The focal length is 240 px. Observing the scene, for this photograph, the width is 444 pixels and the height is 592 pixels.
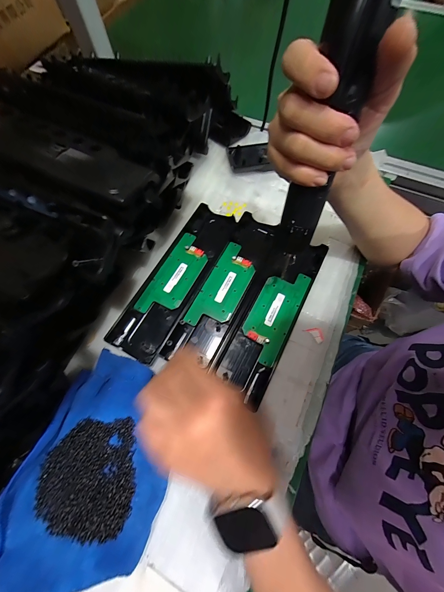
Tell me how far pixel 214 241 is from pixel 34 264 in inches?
9.01

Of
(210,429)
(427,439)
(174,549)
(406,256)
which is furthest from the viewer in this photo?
(406,256)

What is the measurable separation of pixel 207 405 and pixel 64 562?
0.22 metres

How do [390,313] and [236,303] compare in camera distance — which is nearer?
[236,303]

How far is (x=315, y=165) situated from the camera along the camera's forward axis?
0.582 ft

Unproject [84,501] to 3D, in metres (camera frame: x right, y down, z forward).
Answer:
(-0.142, 0.212, 0.251)

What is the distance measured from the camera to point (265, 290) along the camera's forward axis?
33.6 centimetres

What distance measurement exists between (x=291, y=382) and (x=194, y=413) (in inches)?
6.50

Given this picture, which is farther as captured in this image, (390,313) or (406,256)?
(390,313)

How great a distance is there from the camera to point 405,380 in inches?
9.84

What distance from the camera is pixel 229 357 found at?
311 millimetres

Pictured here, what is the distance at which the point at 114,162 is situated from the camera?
254mm

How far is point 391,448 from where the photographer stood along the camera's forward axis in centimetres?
23.7

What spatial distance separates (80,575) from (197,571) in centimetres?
11.0

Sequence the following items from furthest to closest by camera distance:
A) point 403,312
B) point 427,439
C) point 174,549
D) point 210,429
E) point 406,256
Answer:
1. point 403,312
2. point 406,256
3. point 174,549
4. point 427,439
5. point 210,429

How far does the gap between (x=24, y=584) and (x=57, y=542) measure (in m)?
0.03

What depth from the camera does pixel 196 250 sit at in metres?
0.36

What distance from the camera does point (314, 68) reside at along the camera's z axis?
138mm

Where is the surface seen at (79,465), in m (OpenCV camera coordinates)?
(-0.154, 0.183, 0.262)

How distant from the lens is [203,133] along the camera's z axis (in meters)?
0.41

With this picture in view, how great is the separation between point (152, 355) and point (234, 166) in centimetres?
33.9

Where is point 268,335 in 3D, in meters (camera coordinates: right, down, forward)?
(0.060, 0.051, 0.313)

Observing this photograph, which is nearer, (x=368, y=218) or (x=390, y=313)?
(x=368, y=218)
